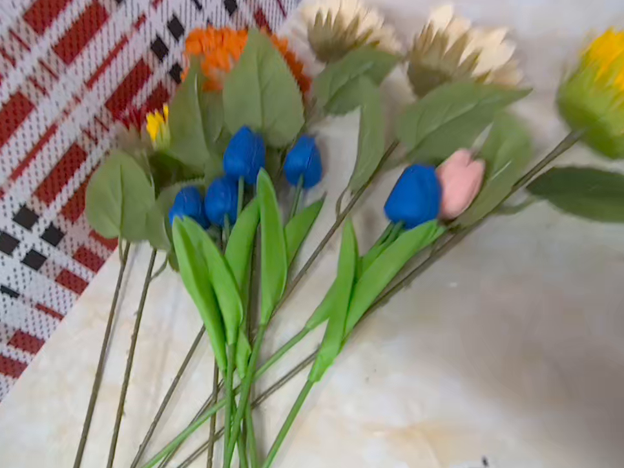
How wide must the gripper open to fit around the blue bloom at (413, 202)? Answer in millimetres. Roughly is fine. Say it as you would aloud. Thirty-two millimetres
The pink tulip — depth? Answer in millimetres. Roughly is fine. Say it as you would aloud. Two hundred ninety-eight millimetres
